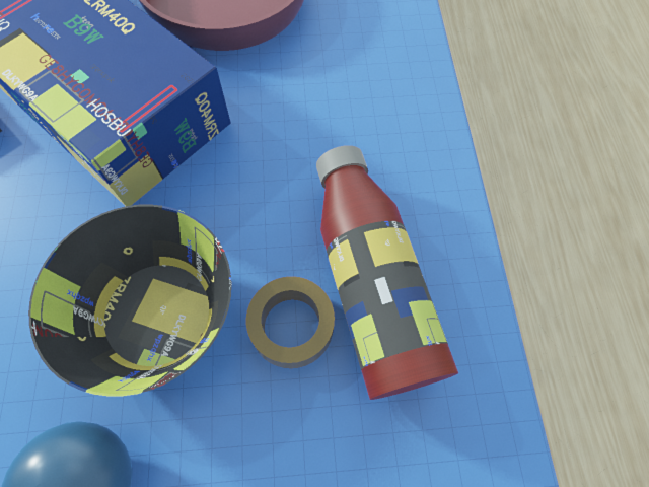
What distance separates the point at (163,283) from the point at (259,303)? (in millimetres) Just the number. 64
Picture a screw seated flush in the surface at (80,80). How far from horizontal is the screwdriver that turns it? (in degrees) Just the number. 90
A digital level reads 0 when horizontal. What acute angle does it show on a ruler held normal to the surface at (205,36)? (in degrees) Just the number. 9
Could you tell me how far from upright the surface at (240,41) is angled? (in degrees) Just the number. 18
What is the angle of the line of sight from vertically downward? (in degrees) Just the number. 23
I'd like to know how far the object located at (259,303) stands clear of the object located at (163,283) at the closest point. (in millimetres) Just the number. 14
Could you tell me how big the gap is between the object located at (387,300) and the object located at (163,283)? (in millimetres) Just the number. 56
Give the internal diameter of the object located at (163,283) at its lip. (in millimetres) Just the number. 98
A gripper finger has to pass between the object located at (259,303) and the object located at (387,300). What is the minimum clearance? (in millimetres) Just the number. 5
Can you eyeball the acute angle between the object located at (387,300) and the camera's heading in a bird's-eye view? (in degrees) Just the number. 17
